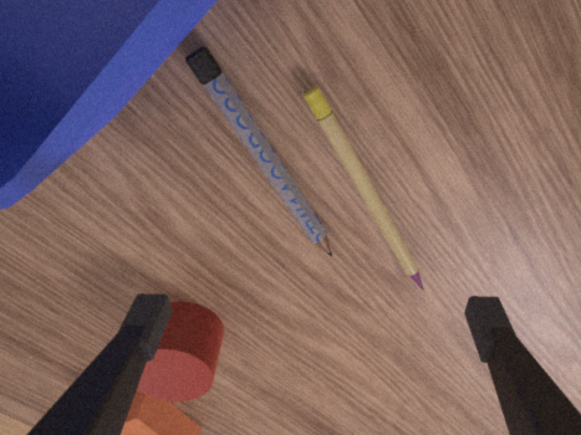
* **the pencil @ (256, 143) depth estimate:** 19.3 centimeters
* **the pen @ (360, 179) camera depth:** 20.3 centimeters
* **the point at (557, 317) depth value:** 26.3 centimeters
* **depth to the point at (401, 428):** 34.1 centimeters
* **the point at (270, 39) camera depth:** 17.7 centimeters
